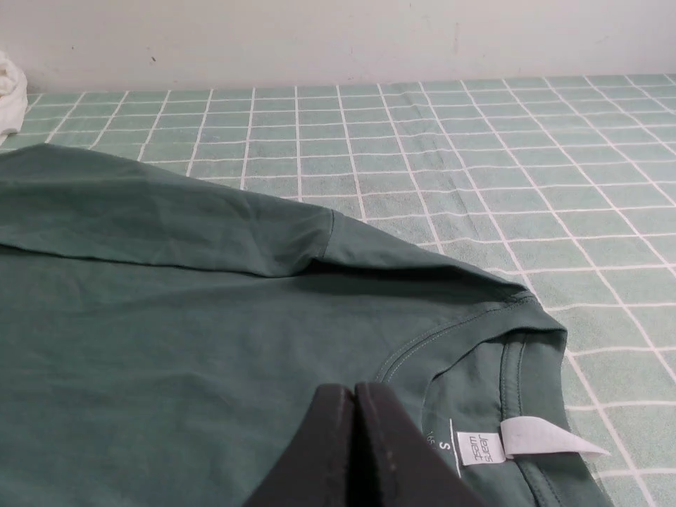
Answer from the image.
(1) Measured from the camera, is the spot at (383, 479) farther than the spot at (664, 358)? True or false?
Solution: False
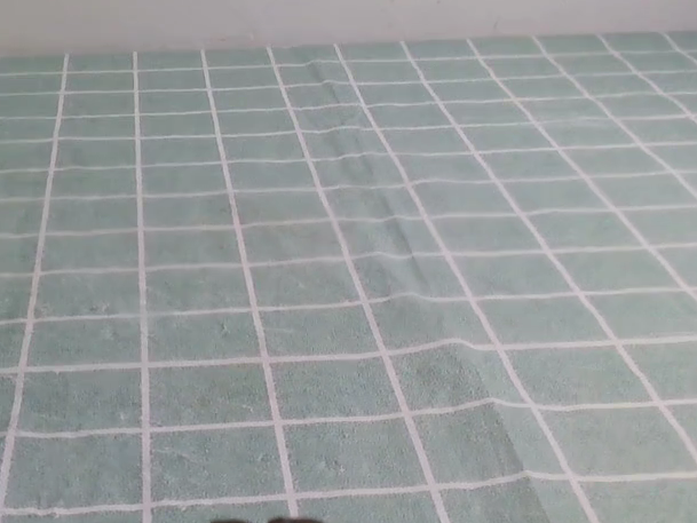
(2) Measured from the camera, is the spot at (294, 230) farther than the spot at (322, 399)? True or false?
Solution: True
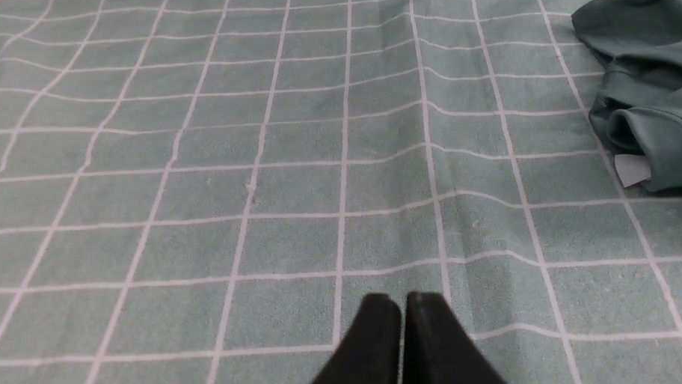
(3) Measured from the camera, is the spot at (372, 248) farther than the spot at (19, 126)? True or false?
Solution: False
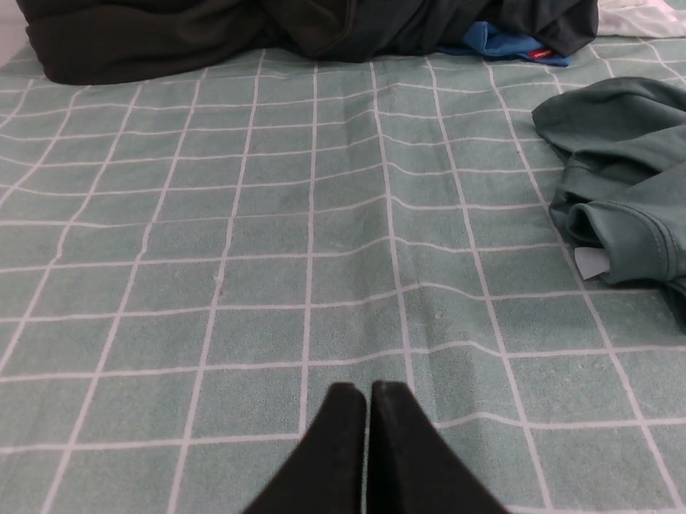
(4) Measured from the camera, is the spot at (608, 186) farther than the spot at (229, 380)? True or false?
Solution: True
